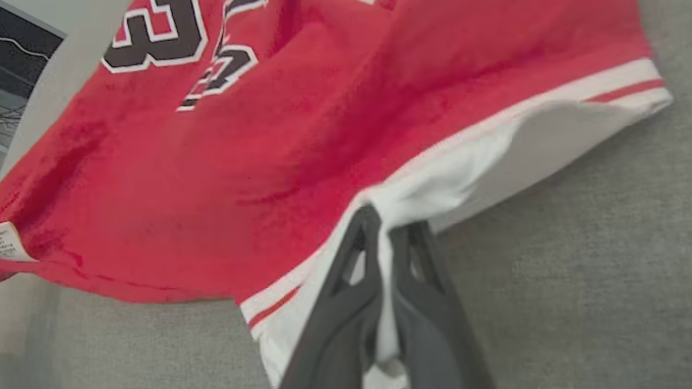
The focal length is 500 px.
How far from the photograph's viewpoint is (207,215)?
0.641ft

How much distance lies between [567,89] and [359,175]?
6.7cm

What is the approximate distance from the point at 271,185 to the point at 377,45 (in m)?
0.060

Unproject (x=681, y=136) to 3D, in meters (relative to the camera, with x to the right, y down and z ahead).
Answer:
(0.086, -0.014, 0.122)

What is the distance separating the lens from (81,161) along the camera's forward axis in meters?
0.294

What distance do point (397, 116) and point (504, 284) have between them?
0.190 ft

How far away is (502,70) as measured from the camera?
0.138 m

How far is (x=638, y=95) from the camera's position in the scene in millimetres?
124

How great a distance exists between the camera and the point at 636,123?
0.424ft

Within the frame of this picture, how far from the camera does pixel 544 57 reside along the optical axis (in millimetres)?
134

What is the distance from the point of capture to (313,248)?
0.173m

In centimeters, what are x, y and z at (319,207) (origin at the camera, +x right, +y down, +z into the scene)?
(-0.9, 0.4, 17.1)

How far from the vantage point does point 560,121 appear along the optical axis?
0.116m

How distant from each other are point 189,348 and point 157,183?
0.255ft

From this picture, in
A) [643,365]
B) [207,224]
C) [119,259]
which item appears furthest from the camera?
[119,259]

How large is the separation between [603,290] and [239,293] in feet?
0.416

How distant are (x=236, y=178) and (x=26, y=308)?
0.289 meters

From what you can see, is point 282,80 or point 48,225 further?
point 48,225

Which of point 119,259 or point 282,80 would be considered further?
point 119,259

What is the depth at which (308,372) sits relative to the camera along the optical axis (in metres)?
0.068

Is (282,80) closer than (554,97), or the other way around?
(554,97)

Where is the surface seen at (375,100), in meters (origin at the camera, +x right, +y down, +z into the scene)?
(0.009, -0.028, 0.147)

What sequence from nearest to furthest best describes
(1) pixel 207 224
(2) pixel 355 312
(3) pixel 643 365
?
(2) pixel 355 312 → (3) pixel 643 365 → (1) pixel 207 224
